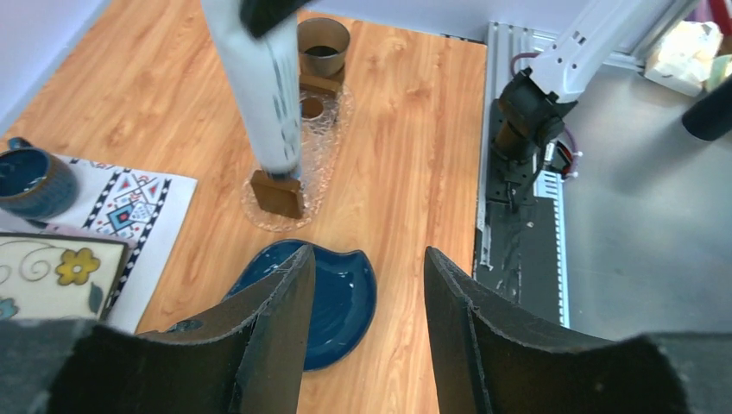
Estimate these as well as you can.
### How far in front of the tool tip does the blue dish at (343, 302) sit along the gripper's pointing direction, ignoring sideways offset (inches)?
About 4.6 inches.

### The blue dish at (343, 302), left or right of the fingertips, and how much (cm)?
3.4 centimetres to the left.

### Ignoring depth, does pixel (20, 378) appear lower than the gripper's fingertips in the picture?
Yes.

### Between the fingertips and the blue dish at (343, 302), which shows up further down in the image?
The blue dish at (343, 302).

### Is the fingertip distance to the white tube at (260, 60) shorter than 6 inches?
Yes.

